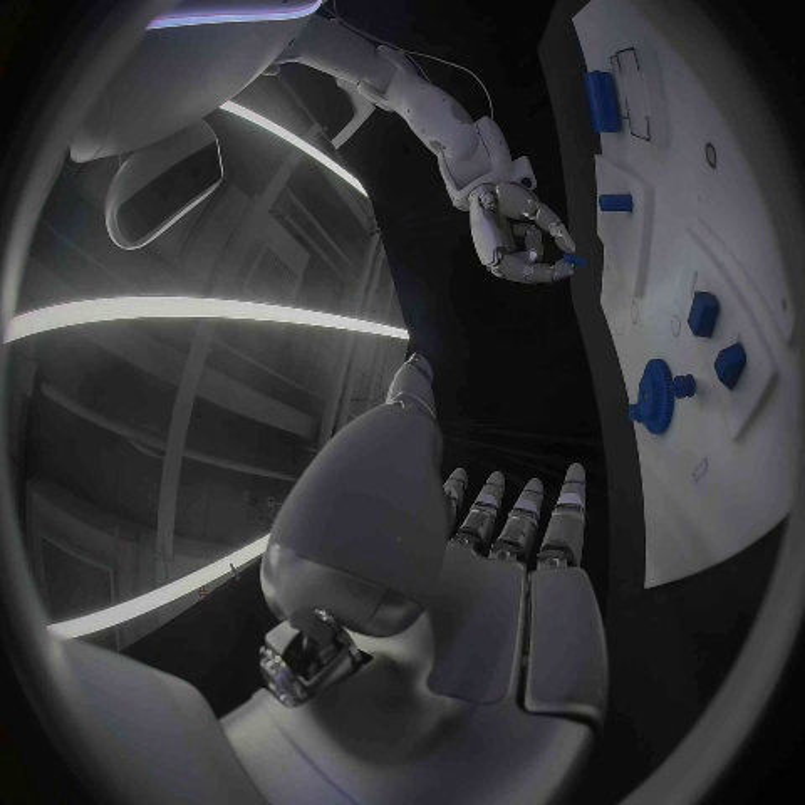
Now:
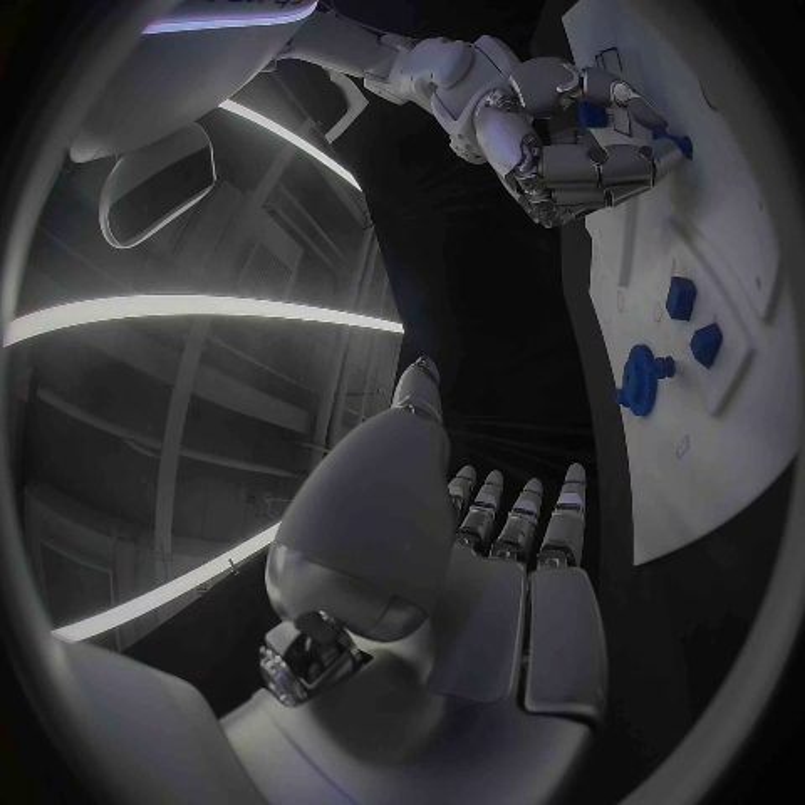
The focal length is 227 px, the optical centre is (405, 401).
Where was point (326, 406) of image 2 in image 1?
[330, 412]
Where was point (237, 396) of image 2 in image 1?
[241, 399]
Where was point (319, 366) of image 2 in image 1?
[324, 371]
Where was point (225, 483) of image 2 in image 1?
[228, 486]
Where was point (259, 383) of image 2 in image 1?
[263, 386]
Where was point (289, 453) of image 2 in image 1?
[293, 458]
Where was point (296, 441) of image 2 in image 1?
[299, 446]
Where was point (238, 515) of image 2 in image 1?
[241, 518]
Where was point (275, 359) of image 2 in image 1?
[280, 363]
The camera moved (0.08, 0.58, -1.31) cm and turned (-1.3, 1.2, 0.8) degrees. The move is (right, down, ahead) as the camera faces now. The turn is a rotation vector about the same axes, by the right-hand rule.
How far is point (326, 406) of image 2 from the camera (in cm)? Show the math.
Same point in image 1: (330, 412)
Lens distortion: small
Corrected for the turn = (330, 412) rotated by (1.3, -1.2, -0.8) degrees = (325, 408)
Shift in y = 408 - 406 = 2 px, too small to triangulate
Estimated depth: about 284.2 cm
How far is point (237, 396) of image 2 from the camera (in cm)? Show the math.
Same point in image 1: (241, 399)
Lens distortion: too large to triangulate
Estimated depth: about 201.8 cm
